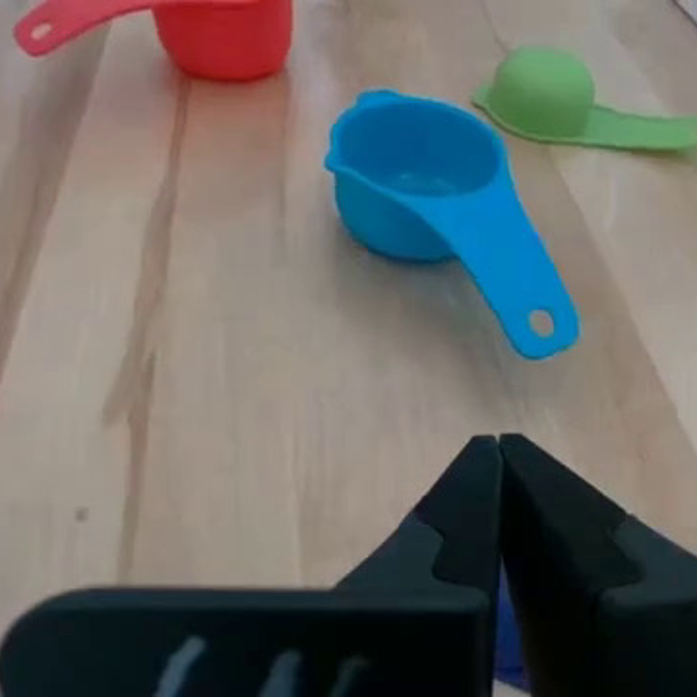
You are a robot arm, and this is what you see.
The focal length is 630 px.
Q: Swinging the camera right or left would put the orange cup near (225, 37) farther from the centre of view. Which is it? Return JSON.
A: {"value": "right"}
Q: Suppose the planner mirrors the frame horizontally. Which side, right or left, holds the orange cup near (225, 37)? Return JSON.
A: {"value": "right"}
